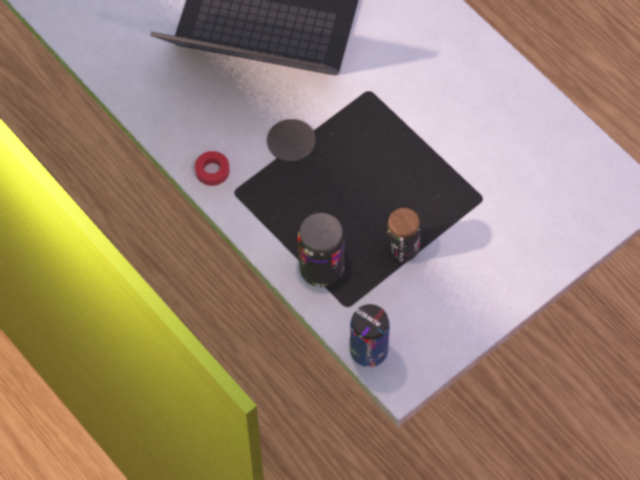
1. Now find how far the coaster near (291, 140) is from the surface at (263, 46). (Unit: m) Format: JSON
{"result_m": 0.22}
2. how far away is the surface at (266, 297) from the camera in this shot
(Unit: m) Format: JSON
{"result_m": 4.15}
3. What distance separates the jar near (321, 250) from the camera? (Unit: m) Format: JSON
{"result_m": 3.26}
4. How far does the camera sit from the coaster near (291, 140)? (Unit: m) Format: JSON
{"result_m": 3.53}
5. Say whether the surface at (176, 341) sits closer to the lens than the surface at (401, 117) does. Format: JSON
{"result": true}
